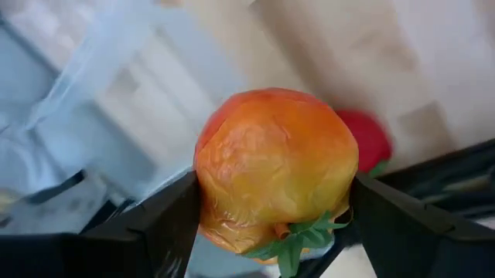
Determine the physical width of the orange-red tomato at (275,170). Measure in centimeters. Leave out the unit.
6
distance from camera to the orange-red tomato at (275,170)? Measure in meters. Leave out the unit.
0.09
